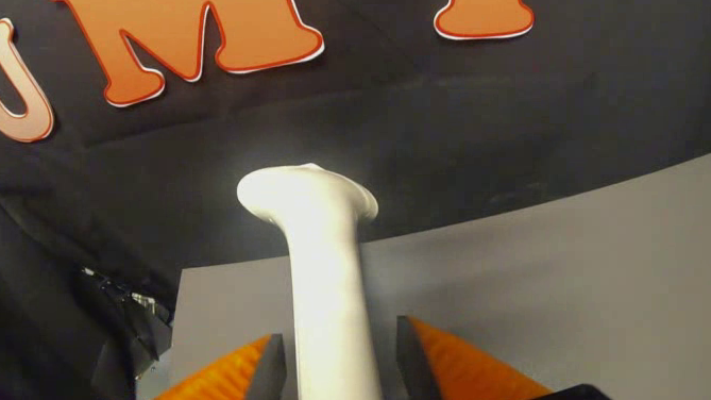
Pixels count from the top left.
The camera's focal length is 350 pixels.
Check whether the distance from the camera to the grey table near column 605, row 279 exceeds 30 cm.
no
If I'm looking through this camera, how far away is pixel column 318, row 222 in cm? Digits only.
17.2
Which one is more distant from the lens: pixel column 575, row 295 or the garment steamer near column 328, row 331?
pixel column 575, row 295
